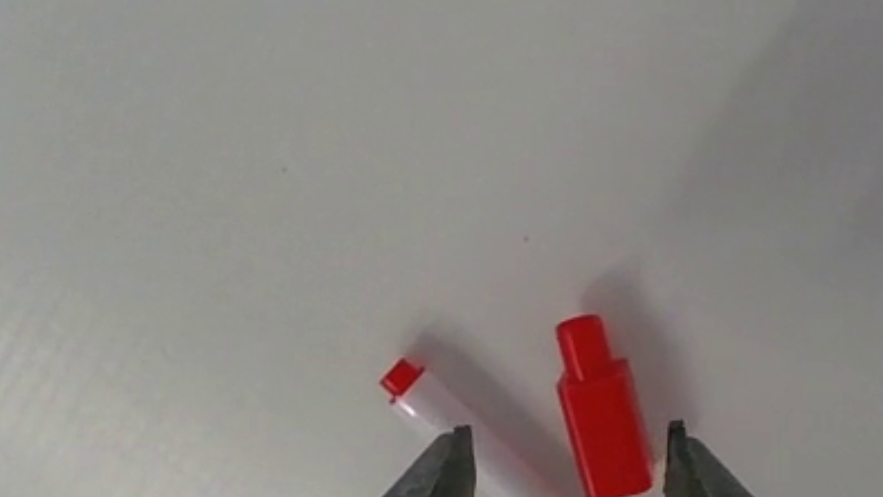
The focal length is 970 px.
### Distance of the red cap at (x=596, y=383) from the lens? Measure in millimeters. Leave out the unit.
179

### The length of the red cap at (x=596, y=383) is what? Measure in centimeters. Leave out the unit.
3.5

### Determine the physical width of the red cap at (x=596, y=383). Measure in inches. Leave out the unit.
0.5

